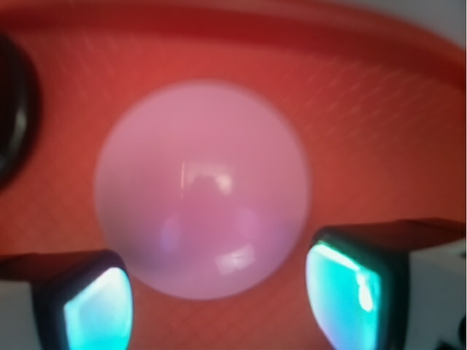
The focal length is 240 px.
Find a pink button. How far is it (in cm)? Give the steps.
Position in the image: (203, 175)
Opposite edges: (202, 81), (202, 298)
Size in pixels = 298 - 81 = 217 px
Actual size ≈ 10.1 cm
Distance = focal length * actual size / size in pixels = 240 * 10.1 / 217 = 11.2 cm
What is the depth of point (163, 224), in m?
0.108
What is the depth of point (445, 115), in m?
0.119
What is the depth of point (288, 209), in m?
0.113
